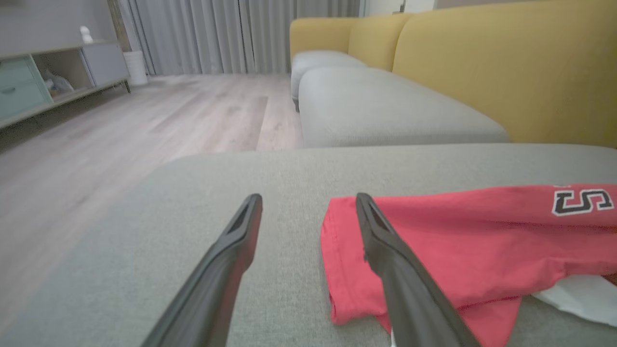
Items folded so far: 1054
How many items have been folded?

1054 items.

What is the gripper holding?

Nothing that can be seen.

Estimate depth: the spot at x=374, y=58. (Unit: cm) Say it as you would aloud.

one hundred seventy-six centimetres

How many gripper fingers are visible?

There are two gripper fingers visible.

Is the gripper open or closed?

It's open.

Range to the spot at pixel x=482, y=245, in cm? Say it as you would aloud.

twenty-one centimetres

